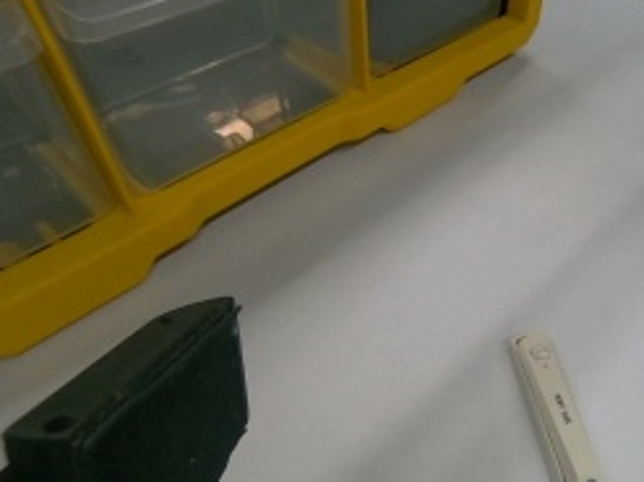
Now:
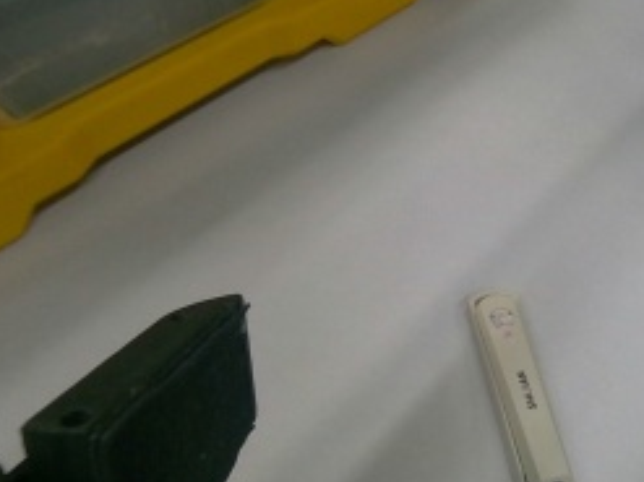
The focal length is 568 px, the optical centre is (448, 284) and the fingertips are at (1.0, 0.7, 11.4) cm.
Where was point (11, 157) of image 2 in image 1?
[144, 219]
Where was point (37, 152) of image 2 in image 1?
[165, 214]
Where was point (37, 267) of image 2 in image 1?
[156, 306]
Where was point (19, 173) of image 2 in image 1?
[151, 230]
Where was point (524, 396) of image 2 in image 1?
[561, 413]
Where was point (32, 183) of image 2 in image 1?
[157, 239]
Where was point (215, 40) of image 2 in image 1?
[299, 129]
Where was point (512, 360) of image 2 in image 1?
[550, 386]
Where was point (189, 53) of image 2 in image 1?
[279, 139]
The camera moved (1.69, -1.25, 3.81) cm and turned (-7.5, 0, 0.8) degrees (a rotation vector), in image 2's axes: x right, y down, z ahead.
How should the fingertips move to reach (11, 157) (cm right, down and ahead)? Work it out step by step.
In image 1: (144, 219)
Lens distortion: small
With the camera's turn undone = (144, 219) rotated by (7.5, 0, -0.8) degrees = (135, 146)
Parallax in x = 135 − 11 = 124 px
Pixels from centre = 135 − 448 = -313 px
Depth = (focal length × move right − pixels from centre × move ahead) / parallax = (568 × 1.69 − (-313) × 3.81) / 124 = (959.92 − (-1192.53)) / 124 = 2152.45 / 124 = 17.4 cm
Right of the camera ≈ -13.6 cm
Down from the camera ≈ -3.9 cm
From the fingertips = (right, down, depth) − fingertips = (-13.6, -3.9, 17.4) − (1.0, 0.7, 11.4) = (-14.6, -4.6, 6.0) cm
Between the fingers? no
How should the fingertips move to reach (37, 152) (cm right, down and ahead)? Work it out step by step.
In image 1: (165, 214)
Lens distortion: small
With the camera's turn undone = (165, 214) rotated by (7.5, 0, -0.8) degrees = (156, 141)
Parallax in x = 156 − 37 = 119 px
Pixels from centre = 156 − 448 = -292 px
Depth = (focal length × move right − pixels from centre × move ahead) / parallax = (568 × 1.69 − (-292) × 3.81) / 119 = (959.92 − (-1112.52)) / 119 = 2072.44 / 119 = 17.4 cm
Right of the camera = (x − centre x) × depth / focal length = (37 − 448) × 17.4 / 568 = -12.6 cm
Down from the camera = (y − centre y) × depth / focal length = (152 − 284) × 17.4 / 568 = -4.0 cm
From the fingertips = (right, down, depth) − fingertips = (-12.6, -4.0, 17.4) − (1.0, 0.7, 11.4) = (-13.6, -4.7, 6.0) cm
Between the fingers? no
